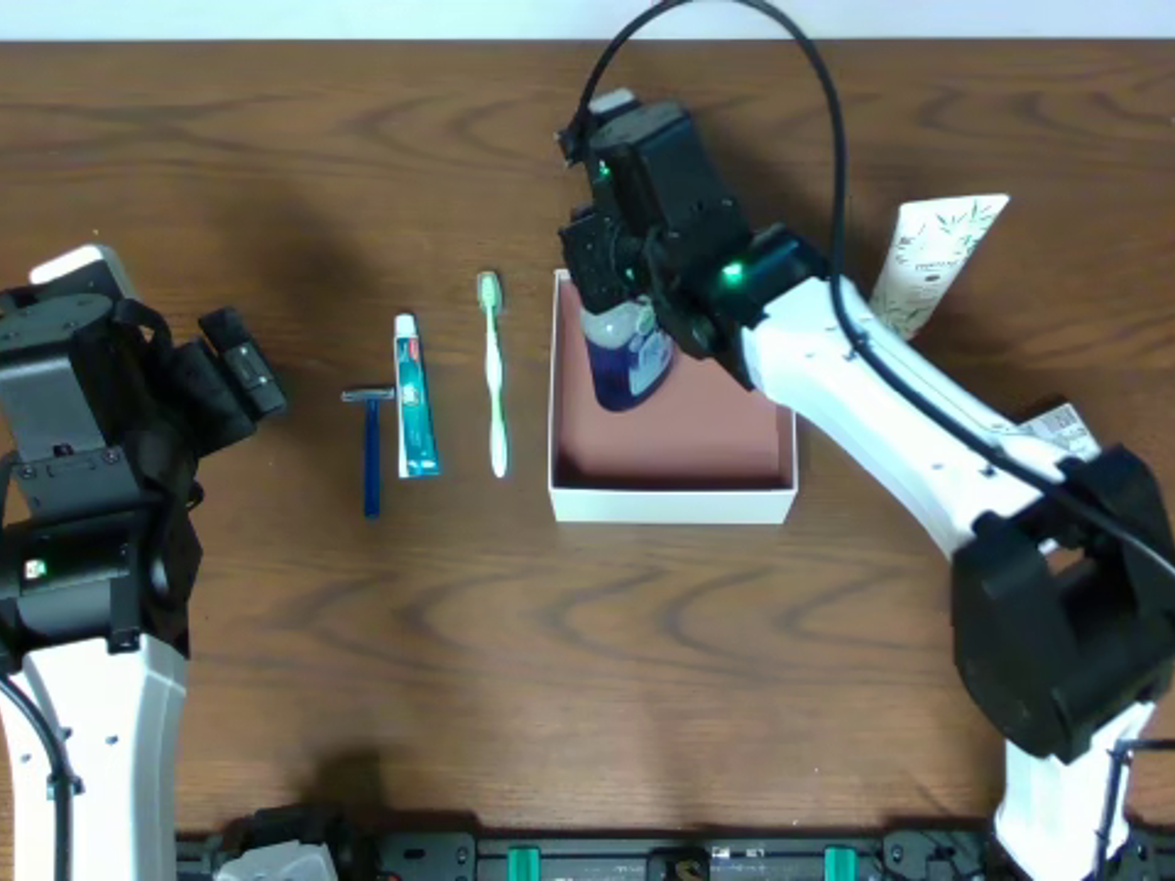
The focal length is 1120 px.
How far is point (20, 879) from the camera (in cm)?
42.7
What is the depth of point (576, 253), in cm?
74.9
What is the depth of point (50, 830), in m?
0.432
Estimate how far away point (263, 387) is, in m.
0.661
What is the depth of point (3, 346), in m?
0.498
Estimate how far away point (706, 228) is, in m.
0.642
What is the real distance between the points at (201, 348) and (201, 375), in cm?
1.7
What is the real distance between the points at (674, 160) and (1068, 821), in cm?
41.4
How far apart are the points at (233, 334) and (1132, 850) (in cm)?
61.8
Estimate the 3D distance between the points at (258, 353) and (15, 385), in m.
0.177
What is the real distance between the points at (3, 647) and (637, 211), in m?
0.394
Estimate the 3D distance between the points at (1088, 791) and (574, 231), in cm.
45.1
